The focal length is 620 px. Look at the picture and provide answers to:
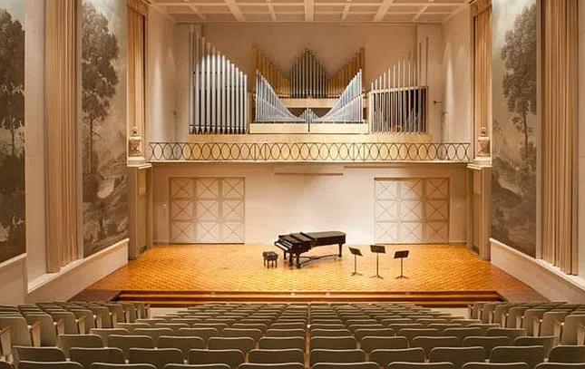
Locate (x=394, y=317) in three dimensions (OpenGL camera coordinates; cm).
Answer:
(133, -173, -804)

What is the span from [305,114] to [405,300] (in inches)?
325

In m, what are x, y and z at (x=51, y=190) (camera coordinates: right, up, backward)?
(-4.45, -0.12, -11.54)

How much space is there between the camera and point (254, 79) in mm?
19807

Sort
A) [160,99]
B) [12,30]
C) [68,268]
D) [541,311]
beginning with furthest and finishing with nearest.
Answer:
[160,99], [68,268], [12,30], [541,311]

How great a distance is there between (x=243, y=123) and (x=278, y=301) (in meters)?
7.79

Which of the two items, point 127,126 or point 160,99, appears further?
point 160,99

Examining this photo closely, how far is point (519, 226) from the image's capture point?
43.8 ft

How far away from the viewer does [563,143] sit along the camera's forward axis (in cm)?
1151

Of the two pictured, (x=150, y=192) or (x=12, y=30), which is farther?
(x=150, y=192)

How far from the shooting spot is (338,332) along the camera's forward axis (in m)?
6.15

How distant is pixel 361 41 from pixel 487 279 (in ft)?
32.7

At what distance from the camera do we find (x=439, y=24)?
20024mm

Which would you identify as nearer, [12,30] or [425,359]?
[425,359]

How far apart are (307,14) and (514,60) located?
780cm

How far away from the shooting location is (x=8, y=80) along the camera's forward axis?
9469mm

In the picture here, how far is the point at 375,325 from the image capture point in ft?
23.1

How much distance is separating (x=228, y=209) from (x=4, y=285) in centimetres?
973

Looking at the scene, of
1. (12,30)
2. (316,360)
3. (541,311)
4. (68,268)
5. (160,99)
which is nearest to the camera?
(316,360)

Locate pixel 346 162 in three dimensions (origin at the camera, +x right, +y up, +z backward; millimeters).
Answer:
(1598, 650, -18394)

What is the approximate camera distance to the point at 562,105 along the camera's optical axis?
38.0 feet

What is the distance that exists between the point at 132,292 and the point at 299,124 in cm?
811

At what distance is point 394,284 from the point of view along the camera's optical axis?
13224 millimetres
